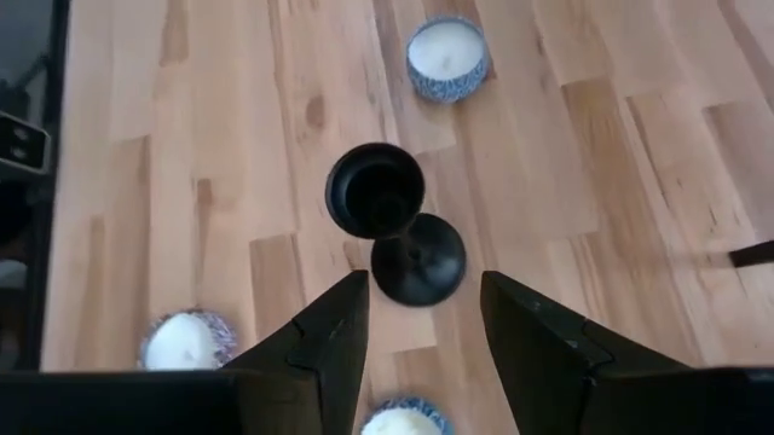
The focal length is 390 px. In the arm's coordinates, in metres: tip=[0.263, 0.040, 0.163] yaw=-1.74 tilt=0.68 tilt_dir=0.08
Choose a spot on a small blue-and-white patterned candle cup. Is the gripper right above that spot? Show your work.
Small blue-and-white patterned candle cup: pixel (448, 53)
Going straight down, the gripper lands at: (459, 319)
Offset right in the image ≈ 0.001 m
Offset up in the image ≈ 0.196 m
Image right, in the arm's axes = (cos(yaw), sin(yaw)) = (cos(-1.74), sin(-1.74)) = (-0.168, -0.986)
Image up, in the arm's axes = (-sin(yaw), cos(yaw)) = (0.986, -0.168)
Move = offset right × image right + offset up × image up = 0.001 × (-0.168, -0.986) + 0.196 × (0.986, -0.168) = (0.193, -0.034) m
Goal = tip + move = (0.263, 0.040) + (0.193, -0.034) = (0.456, 0.006) m
Length of the move = √(0.193² + (-0.034)²) = 0.196 m
Lined up (within 0.02 m)? 0.196 ≥ 0.02, so no
